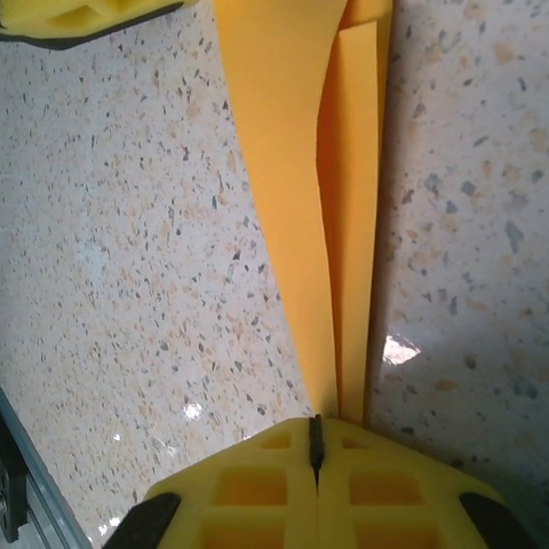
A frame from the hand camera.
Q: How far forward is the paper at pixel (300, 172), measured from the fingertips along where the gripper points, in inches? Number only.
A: 0.7
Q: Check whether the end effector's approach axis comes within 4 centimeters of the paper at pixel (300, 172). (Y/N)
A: N
